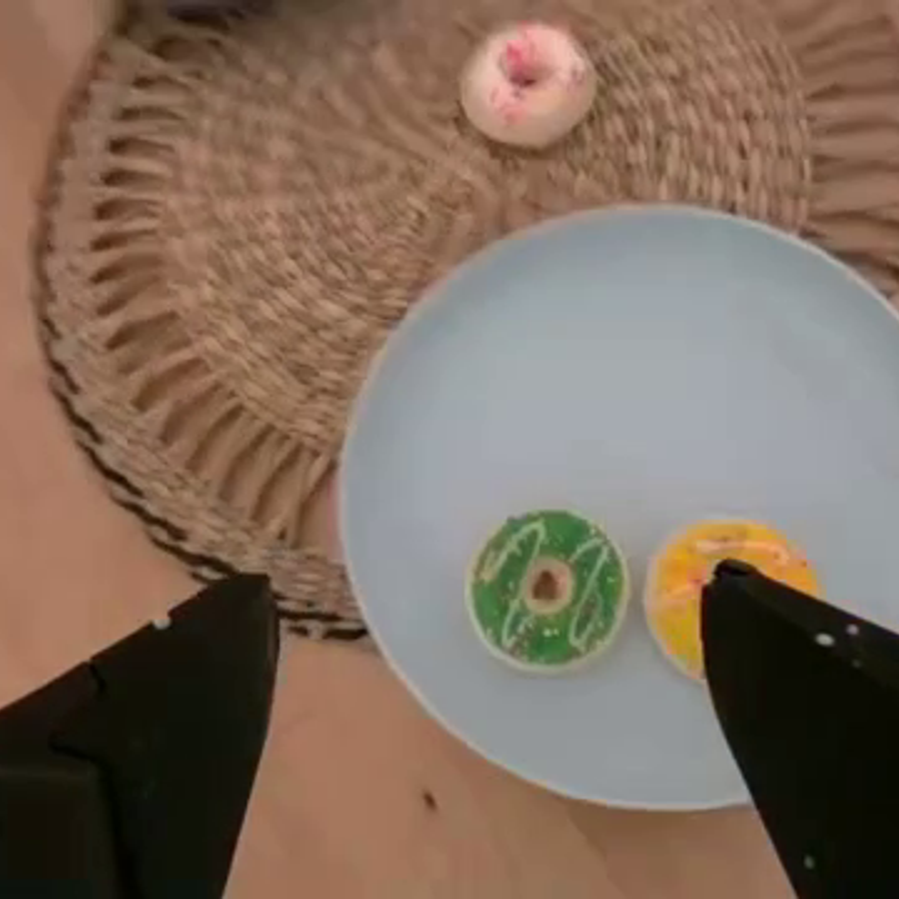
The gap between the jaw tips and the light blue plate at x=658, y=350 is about 184 mm.
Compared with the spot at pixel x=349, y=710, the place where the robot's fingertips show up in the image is higher.
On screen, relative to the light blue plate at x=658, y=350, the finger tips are lower.
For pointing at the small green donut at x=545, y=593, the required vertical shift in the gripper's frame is down.
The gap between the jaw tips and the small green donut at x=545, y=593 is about 136 mm.
